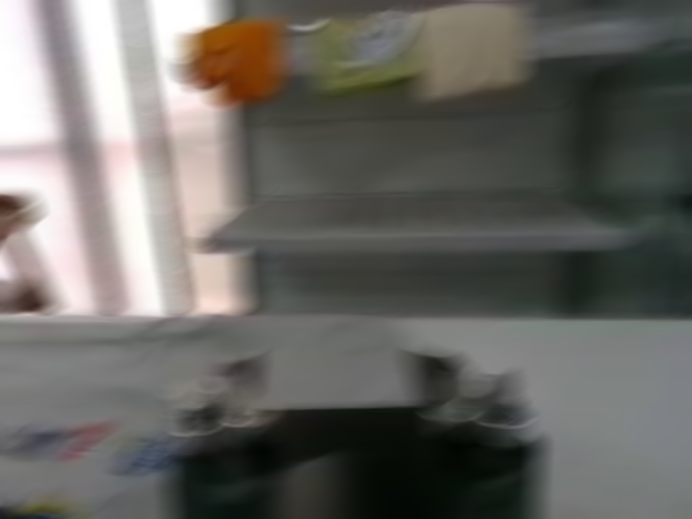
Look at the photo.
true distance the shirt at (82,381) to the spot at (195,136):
1.347 m
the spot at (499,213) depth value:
1.084 m
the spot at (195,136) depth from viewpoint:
1.566 m
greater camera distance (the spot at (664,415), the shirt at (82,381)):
the shirt at (82,381)
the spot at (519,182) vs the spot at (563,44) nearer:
the spot at (563,44)
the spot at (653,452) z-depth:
0.278 m
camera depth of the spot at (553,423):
0.305 m
